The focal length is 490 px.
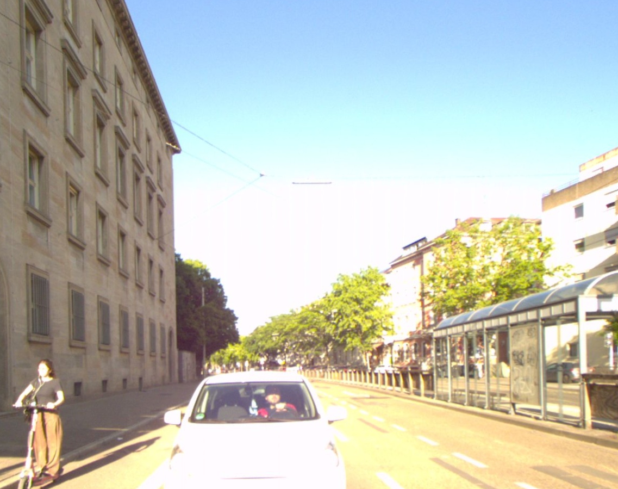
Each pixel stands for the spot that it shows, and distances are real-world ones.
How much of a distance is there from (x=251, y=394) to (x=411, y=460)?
3.99 m

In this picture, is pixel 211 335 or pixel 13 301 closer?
pixel 13 301

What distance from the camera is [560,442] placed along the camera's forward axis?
924cm

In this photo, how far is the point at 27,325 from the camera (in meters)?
14.6

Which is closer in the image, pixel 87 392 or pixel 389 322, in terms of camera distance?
pixel 87 392

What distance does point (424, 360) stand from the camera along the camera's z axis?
55.1m

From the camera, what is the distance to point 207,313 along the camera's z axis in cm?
5326

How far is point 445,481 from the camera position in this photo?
644cm

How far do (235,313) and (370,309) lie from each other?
17900mm

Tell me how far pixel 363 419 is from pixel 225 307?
51.7 metres

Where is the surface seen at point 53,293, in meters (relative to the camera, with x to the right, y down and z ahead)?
(-9.08, 1.68, 16.88)

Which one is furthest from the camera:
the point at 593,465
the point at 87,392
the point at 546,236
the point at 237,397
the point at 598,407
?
the point at 546,236

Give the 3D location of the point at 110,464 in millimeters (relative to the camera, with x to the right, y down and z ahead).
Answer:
(-3518, 3786, 7793)

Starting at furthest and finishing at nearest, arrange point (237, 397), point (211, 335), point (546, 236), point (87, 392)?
point (211, 335) > point (546, 236) > point (87, 392) > point (237, 397)

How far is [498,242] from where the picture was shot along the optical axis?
4898 centimetres

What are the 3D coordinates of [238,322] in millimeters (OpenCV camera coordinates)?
(-8908, 9533, 60609)

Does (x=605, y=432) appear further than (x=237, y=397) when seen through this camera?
Yes

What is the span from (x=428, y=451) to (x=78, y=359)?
586 inches

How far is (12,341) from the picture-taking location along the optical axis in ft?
44.4

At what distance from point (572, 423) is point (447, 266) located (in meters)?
37.7

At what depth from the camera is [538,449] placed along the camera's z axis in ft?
28.5

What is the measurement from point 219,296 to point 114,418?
47.8m

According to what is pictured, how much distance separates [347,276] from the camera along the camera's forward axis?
2725 inches
